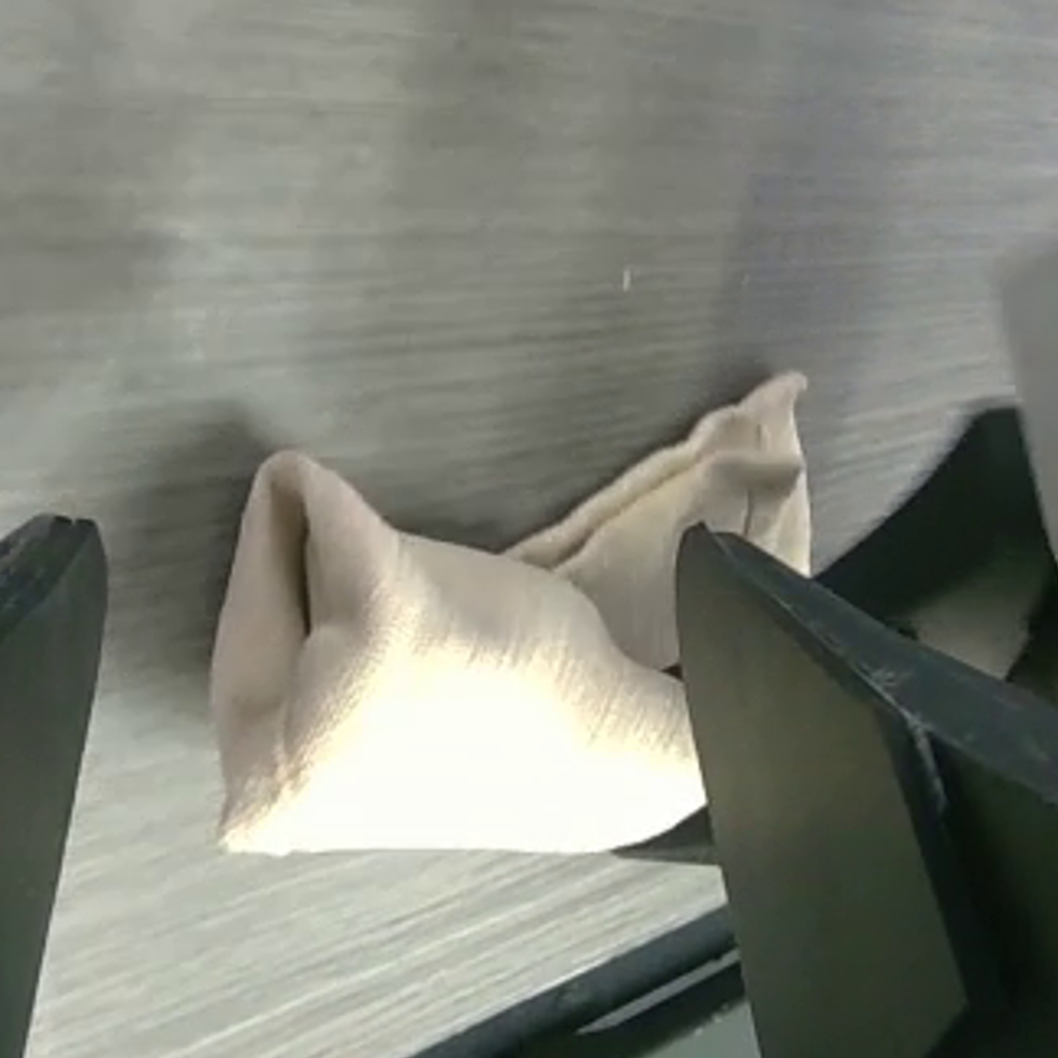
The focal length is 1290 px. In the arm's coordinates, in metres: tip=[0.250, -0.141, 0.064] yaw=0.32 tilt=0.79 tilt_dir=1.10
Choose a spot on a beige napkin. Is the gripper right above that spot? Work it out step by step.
Beige napkin: pixel (419, 693)
Spot straight below the gripper: (178, 412)
Offset right in the image ≈ 0.016 m
Offset up in the image ≈ -0.035 m
Image right, in the arm's axes = (cos(yaw), sin(yaw)) = (cos(0.32), sin(0.32)) = (0.949, 0.315)
Image up, in the arm's axes = (-sin(yaw), cos(yaw)) = (-0.315, 0.949)
Move = offset right × image right + offset up × image up = 0.016 × (0.949, 0.315) + (-0.035) × (-0.315, 0.949) = (0.026, -0.028) m
Goal = tip + move = (0.250, -0.141) + (0.026, -0.028) = (0.276, -0.169) m
Distance to move = √(0.026² + (-0.028)²) = 0.038 m
Lined up (within 0.02 m)? 0.038 ≥ 0.02, so no
